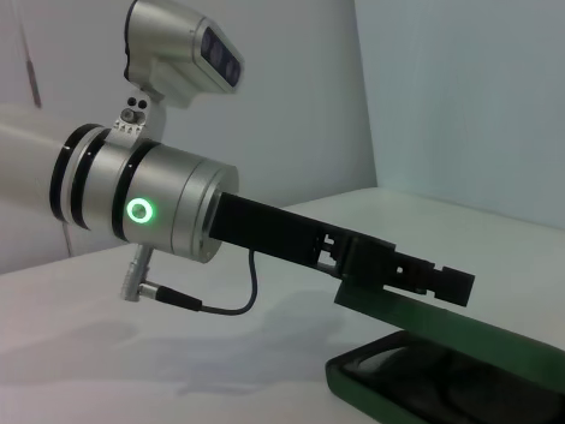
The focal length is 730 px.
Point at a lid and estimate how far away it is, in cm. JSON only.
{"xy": [541, 364], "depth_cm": 35.5}
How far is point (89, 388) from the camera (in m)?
0.476
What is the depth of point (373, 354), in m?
0.450
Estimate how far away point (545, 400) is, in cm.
38.3
